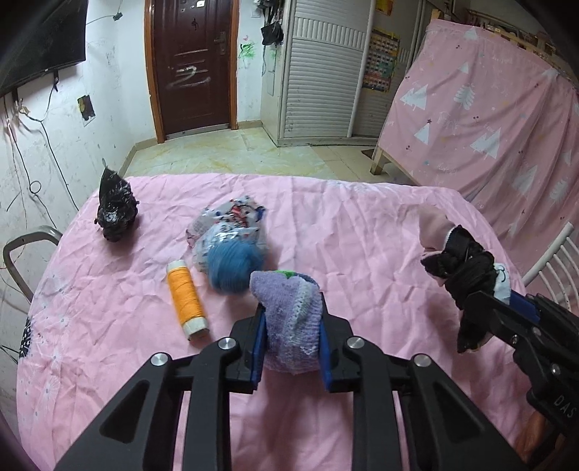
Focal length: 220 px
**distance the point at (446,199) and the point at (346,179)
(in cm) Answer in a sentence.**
The 3D distance between the point at (446,199) and the point at (346,179) comes to 148.5 centimetres.

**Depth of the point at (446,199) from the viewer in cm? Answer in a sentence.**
In this image, the depth of the point at (446,199) is roughly 25.6 centimetres.

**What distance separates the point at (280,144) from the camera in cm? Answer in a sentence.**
In this image, the depth of the point at (280,144) is roughly 189.9 centimetres.

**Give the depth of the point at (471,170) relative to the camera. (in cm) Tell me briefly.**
The scene depth at the point at (471,170) is 92.6 centimetres.

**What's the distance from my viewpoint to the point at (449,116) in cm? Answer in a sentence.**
Judging by eye, the point at (449,116) is 93.9 centimetres from the camera.

